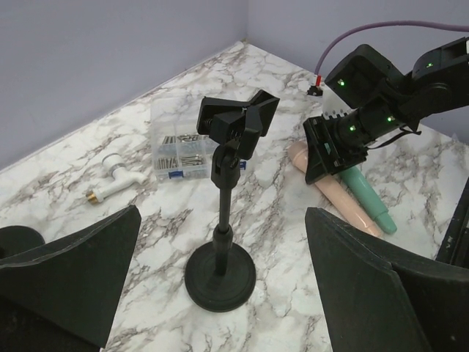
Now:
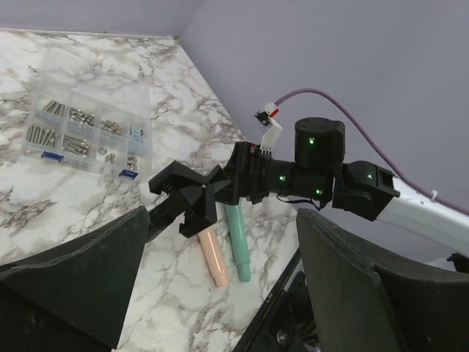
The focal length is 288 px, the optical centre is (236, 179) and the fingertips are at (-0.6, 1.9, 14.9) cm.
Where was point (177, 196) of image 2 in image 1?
[216, 124]
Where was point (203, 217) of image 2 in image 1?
[243, 130]
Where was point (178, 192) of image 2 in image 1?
[215, 119]
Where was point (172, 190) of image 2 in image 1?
[209, 120]
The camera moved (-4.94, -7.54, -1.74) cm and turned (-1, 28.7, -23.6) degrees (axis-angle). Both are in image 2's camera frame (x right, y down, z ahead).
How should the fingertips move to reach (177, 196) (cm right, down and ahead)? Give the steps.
In image 1: (216, 124)
Lens distortion: small
Corrected for the turn = (216, 124) rotated by (1, -28.7, 23.6) degrees = (88, 73)
Parallax in y = 73 − 196 = -123 px
Pixels from centre = 73 − 179 = -106 px
Depth = (focal length × move down − pixels from centre × move ahead) ÷ parallax = (288 × (-7.54) − (-106) × (-1.74)) ÷ (-123) = (-2171.52 − 184.44) ÷ (-123) = -2355.96 ÷ (-123) = 19.2 cm
Right of the camera = (x − centre x) × depth ÷ focal length = (177 − 236) × 19.2 ÷ 288 = -3.9 cm
Down from the camera = (y − centre y) × depth ÷ focal length = (196 − 179) × 19.2 ÷ 288 = 1.1 cm
From the fingertips = (right, down, depth) − fingertips = (-3.9, 1.1, 19.2) − (-0.6, 1.9, 14.9) = (-3.3, -0.8, 4.3) cm
Is that point where the fingertips would close? no
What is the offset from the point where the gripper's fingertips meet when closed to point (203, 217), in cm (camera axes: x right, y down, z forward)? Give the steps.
In image 1: (243, 130)
Lens distortion: small
Corrected for the turn = (243, 130) rotated by (1, -28.7, 23.6) degrees = (116, 95)
Parallax in y = 95 − 217 = -122 px
Pixels from centre = 95 − 179 = -84 px
Depth = (focal length × move down − pixels from centre × move ahead) ÷ parallax = (288 × (-7.54) − (-84) × (-1.74)) ÷ (-122) = (-2171.52 − 146.16) ÷ (-122) = -2317.68 ÷ (-122) = 19.0 cm
Right of the camera = (x − centre x) × depth ÷ focal length = (203 − 236) × 19.0 ÷ 288 = -2.2 cm
Down from the camera = (y − centre y) × depth ÷ focal length = (217 − 179) × 19.0 ÷ 288 = 2.5 cm
From the fingertips = (right, down, depth) − fingertips = (-2.2, 2.5, 19.0) − (-0.6, 1.9, 14.9) = (-1.6, 0.6, 4.1) cm
Is that point where the fingertips would close? no
